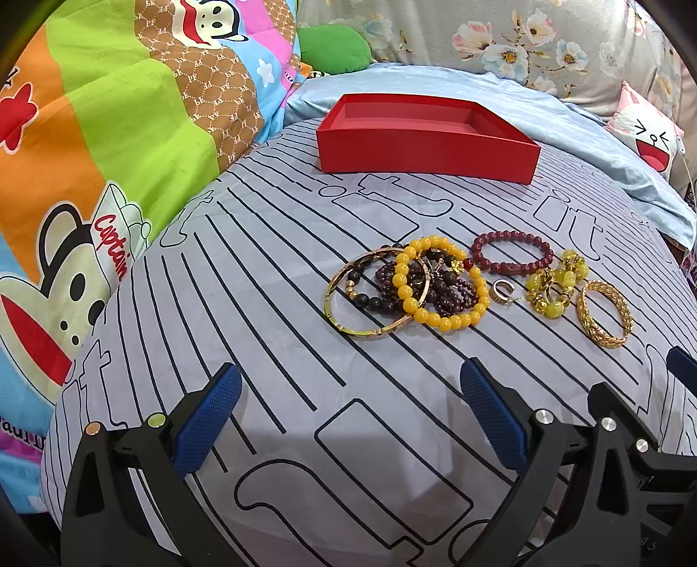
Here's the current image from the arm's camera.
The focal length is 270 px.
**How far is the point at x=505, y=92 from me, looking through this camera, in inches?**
Somewhere near 25.5 in.

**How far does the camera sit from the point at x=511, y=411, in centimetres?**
6.6 cm or so.

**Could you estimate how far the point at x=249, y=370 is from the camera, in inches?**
Maybe 5.1 in.

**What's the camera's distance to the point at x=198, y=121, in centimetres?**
I'd estimate 27.1 cm.

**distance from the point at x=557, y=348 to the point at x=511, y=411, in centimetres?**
It comes to 9.2 cm.

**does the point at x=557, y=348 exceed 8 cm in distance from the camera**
Yes

